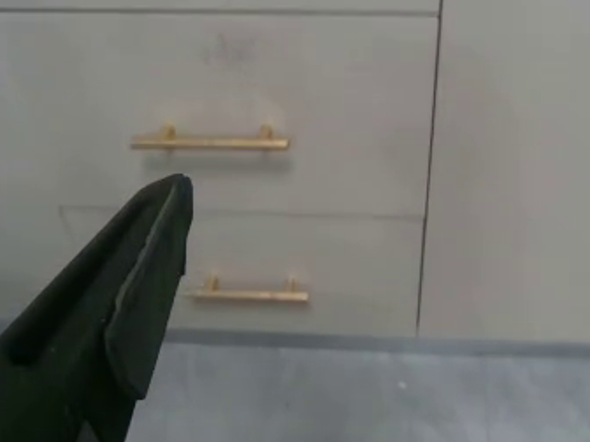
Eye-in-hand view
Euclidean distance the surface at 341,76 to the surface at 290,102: 5.6cm
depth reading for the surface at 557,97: 49.8cm
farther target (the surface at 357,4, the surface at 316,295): The surface at 316,295
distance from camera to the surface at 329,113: 54.2cm
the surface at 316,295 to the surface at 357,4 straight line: 40.1cm
